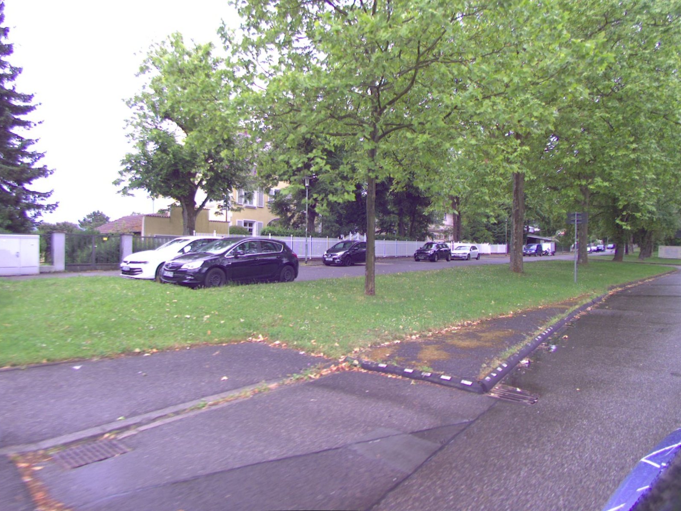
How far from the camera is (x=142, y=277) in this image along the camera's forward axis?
1219 cm

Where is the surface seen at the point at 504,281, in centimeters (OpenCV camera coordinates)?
(600, 92, 1596)

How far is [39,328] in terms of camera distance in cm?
617

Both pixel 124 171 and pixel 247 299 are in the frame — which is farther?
pixel 124 171

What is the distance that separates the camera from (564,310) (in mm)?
10658

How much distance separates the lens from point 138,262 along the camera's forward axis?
12.3 meters

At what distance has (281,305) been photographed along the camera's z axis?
29.6ft

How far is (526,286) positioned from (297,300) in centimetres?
883

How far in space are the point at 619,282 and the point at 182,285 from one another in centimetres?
1876

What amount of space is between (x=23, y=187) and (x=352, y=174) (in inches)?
624

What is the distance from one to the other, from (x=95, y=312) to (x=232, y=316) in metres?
2.39

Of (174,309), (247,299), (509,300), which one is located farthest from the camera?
(509,300)

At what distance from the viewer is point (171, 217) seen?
2652 cm

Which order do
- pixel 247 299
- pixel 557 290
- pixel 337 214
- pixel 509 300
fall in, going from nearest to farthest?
pixel 247 299 < pixel 509 300 < pixel 557 290 < pixel 337 214

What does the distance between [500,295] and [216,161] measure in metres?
14.7

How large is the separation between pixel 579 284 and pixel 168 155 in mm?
18504

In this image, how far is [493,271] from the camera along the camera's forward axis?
19159 millimetres

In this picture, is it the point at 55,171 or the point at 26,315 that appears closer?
the point at 26,315

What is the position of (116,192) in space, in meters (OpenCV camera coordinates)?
(-12.08, -3.28, 22.07)

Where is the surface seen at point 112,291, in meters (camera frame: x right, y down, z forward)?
(-5.16, 0.78, 9.27)

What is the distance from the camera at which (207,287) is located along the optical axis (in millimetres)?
10970

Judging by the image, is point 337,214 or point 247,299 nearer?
point 247,299

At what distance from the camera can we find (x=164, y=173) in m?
21.5
